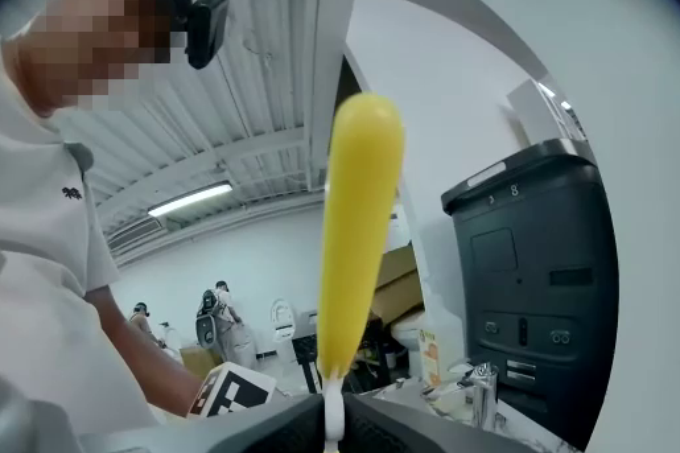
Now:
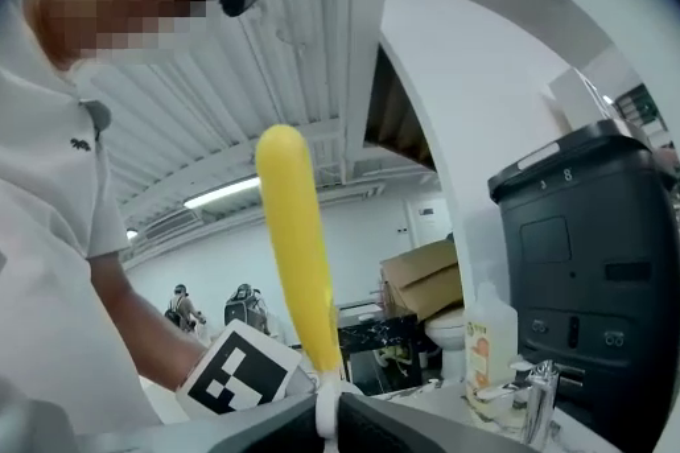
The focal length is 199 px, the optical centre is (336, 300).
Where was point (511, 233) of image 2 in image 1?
[463, 243]
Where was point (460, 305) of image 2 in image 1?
[421, 308]
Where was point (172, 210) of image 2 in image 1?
[136, 219]
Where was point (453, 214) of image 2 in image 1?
[411, 224]
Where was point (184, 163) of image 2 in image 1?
[148, 171]
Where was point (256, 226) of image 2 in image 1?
[222, 233]
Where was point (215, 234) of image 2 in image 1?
[180, 243]
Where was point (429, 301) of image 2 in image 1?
[394, 305]
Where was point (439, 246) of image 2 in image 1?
[401, 252]
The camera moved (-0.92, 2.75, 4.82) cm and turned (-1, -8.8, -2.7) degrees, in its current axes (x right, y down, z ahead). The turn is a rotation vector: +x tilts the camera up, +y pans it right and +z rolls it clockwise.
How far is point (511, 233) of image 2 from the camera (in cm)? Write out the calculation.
Same point in image 1: (463, 243)
Lens distortion: too large to triangulate
Depth ~ 50.9 cm
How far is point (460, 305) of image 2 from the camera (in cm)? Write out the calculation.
Same point in image 1: (421, 308)
Lens distortion: too large to triangulate
Depth ~ 119.5 cm
